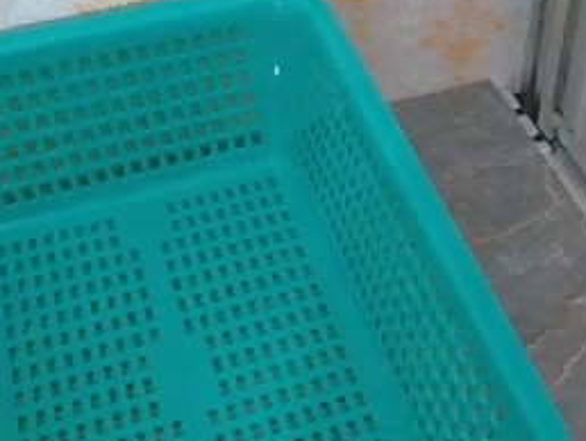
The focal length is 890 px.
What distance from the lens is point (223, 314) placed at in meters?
0.49

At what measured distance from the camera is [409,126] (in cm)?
59.8

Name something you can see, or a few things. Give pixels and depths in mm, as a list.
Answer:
- teal basket (146,321): 492 mm

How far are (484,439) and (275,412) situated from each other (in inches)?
4.98

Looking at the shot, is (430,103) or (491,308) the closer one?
(491,308)

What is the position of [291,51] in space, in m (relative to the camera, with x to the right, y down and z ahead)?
(0.001, -0.098, 0.529)

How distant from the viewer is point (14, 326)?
0.50 meters

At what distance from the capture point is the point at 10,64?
504 mm

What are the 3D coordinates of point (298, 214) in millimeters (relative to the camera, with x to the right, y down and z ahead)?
(5, -3, 538)

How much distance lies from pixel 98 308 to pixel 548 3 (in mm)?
341

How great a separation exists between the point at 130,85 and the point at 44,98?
47 millimetres

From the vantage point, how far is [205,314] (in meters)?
0.49

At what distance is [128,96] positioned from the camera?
1.748ft

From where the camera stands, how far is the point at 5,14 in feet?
1.68

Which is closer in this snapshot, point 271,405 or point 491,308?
point 491,308

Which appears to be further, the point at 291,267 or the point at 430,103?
the point at 430,103

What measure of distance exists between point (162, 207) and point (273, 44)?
11.8 centimetres

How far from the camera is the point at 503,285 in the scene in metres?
0.50
